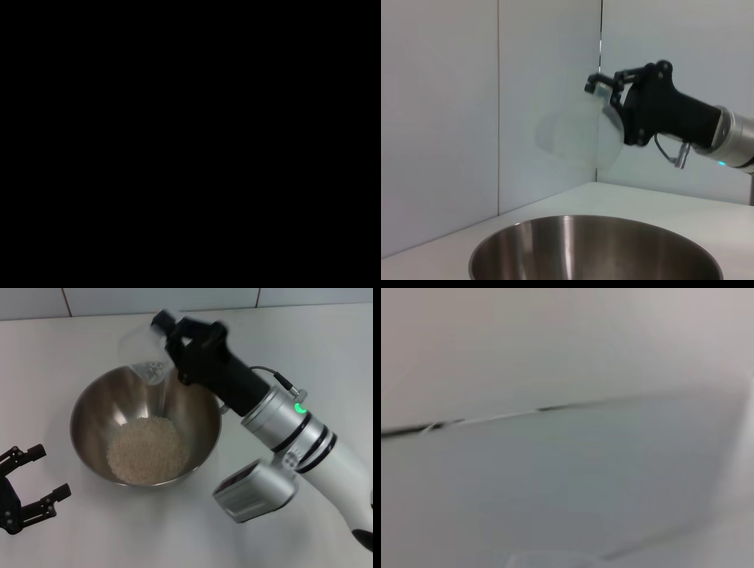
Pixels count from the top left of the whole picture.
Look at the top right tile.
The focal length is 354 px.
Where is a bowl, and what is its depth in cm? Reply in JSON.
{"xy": [597, 245], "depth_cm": 41.1}
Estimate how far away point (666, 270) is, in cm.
37.0
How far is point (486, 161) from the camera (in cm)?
66.6
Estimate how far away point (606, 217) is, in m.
0.419
